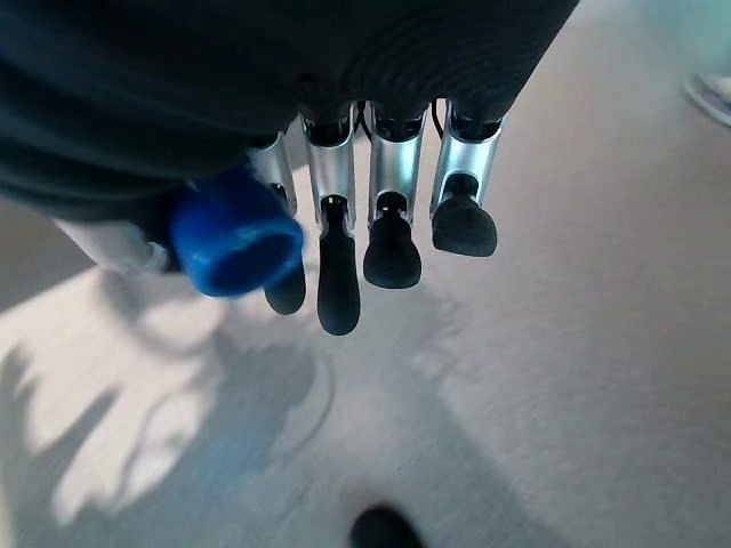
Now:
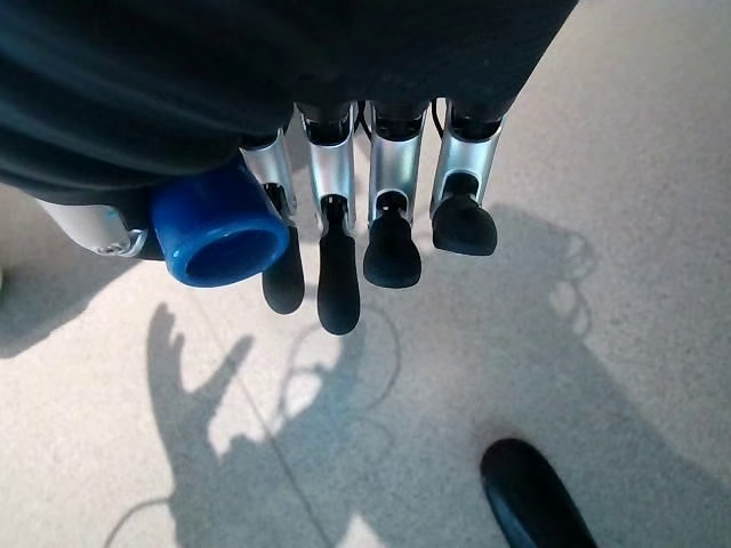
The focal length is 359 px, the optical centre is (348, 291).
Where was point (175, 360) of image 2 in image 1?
[16, 422]
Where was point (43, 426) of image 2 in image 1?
out of view
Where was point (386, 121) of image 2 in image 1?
on the gripper
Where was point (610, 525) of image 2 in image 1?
out of view
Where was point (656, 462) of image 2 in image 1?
[507, 519]
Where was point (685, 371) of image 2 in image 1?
[533, 430]
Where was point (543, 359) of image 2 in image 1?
[411, 418]
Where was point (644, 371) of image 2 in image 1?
[498, 430]
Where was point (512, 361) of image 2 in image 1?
[384, 421]
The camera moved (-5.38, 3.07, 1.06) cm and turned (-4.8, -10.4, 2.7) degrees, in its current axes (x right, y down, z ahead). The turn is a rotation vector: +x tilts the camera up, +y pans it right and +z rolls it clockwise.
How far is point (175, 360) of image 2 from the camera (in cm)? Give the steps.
Same point in image 1: (16, 422)
Lens distortion: small
With the camera's turn undone = (16, 422) rotated by (4.8, 10.4, -2.7) degrees = (131, 386)
Shift in x = 131 - 175 = -44 px
Pixels from centre = 131 - 348 = -217 px
Depth = (focal length * move right - pixels from centre * move ahead) / shift = (359 * (-5.38) - (-217) * 1.06) / (-44) = (-1931.42 - (-230.02)) / (-44) = -1701.4 / (-44) = 38.7 cm
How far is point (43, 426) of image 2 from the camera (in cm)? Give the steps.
Same point in image 1: out of view, so can't triangulate
Depth: about 36.8 cm
